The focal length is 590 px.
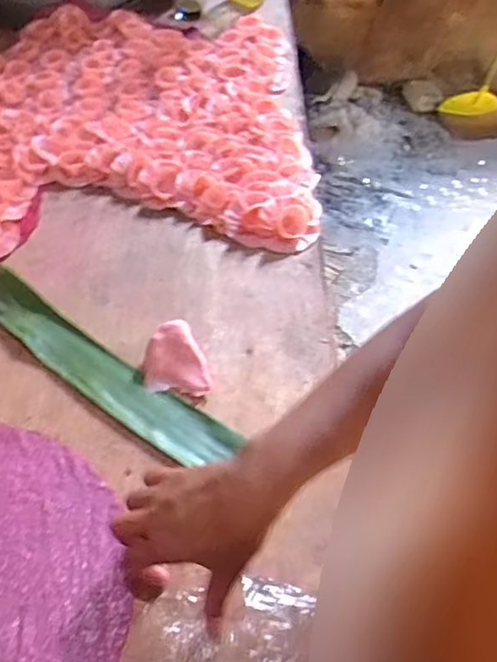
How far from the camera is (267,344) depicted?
659mm

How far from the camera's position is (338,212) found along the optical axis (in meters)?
2.33

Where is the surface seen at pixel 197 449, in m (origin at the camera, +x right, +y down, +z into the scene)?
(-0.049, 0.114, 0.555)

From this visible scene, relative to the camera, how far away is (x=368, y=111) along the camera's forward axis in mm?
2687

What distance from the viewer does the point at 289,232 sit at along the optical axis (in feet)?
2.50

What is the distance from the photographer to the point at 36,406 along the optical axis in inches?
22.23

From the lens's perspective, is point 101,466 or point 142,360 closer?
point 101,466

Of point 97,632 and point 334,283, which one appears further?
point 334,283

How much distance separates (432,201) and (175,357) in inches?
80.99

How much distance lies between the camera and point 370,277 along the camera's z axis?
2.14m

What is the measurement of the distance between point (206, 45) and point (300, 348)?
0.66 metres

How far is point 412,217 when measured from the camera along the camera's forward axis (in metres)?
2.36

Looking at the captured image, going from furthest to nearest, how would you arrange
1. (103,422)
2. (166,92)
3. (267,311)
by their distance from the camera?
(166,92) > (267,311) > (103,422)

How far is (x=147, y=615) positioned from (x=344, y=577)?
16.4 centimetres

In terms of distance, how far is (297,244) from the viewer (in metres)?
0.76

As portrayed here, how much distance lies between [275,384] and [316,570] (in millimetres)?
197

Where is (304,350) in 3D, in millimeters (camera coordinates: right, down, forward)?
(59, 22, 656)

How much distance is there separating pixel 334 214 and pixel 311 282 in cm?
167.1

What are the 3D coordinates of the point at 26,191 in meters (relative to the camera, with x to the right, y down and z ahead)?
(-0.298, -0.187, 0.775)

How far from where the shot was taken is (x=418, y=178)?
251.8 cm

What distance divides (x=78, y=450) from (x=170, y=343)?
0.15 meters

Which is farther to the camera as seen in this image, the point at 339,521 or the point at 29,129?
the point at 29,129

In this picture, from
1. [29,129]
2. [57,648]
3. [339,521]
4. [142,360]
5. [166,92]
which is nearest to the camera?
[57,648]
